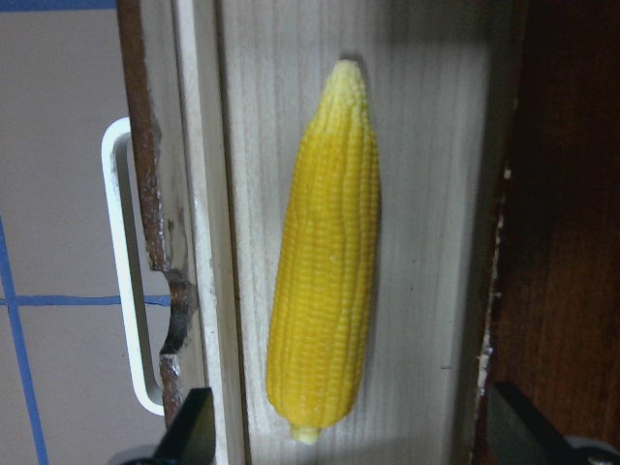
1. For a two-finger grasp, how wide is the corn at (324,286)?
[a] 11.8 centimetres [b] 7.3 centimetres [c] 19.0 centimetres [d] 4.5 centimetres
d
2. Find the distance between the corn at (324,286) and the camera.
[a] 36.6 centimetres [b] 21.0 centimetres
b
